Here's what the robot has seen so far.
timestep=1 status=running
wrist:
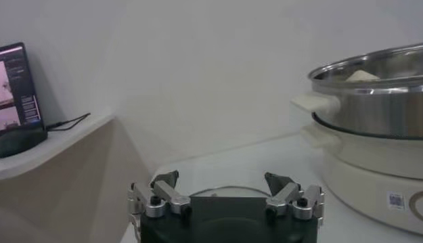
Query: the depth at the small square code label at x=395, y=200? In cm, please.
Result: Somewhere near 29.3 centimeters.
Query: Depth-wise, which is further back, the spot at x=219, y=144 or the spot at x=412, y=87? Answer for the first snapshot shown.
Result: The spot at x=219, y=144.
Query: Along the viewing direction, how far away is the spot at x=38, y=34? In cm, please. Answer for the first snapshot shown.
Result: Maybe 62.2 centimeters.
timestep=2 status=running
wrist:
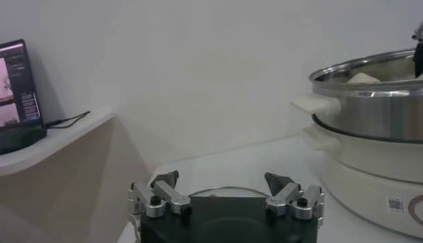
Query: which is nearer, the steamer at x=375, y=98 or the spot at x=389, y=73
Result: The steamer at x=375, y=98, I think.
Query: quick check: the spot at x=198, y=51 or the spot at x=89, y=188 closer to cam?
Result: That's the spot at x=198, y=51.
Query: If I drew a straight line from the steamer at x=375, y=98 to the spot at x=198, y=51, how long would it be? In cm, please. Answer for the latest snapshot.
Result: That's roughly 46.1 centimeters.
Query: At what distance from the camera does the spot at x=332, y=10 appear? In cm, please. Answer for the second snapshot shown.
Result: The camera is 58.4 centimeters from the spot at x=332, y=10.
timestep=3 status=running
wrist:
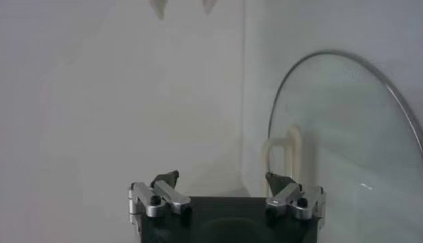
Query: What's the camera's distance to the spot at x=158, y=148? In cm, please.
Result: Depth: 59.9 centimeters.
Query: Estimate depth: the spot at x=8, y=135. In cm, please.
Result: I'd estimate 54.5 centimeters.
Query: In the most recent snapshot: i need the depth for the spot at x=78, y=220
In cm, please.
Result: It's 62.5 centimeters away.
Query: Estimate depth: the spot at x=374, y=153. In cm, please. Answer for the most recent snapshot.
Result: I'd estimate 19.5 centimeters.
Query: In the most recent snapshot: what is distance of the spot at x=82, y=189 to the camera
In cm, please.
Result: 60.4 centimeters or so.
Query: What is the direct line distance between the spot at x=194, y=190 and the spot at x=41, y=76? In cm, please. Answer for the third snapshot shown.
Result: Estimated: 47.8 centimeters.
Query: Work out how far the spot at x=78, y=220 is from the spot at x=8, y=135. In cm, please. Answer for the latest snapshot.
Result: approx 28.5 centimeters
